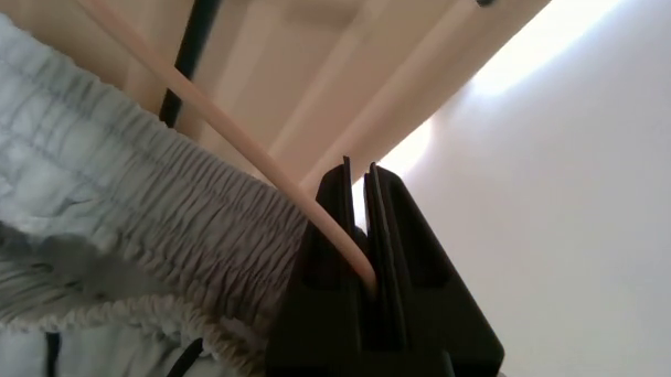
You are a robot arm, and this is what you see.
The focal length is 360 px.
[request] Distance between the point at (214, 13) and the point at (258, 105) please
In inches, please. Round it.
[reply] 10 inches
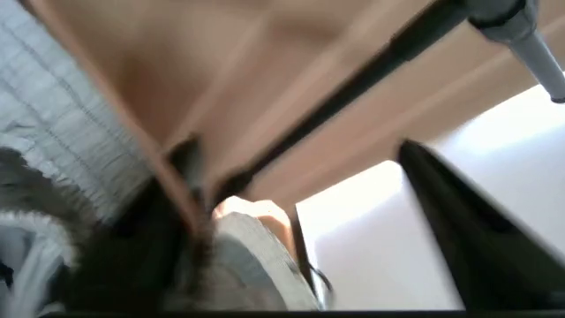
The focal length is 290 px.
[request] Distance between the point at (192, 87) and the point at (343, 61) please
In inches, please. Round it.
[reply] 11 inches
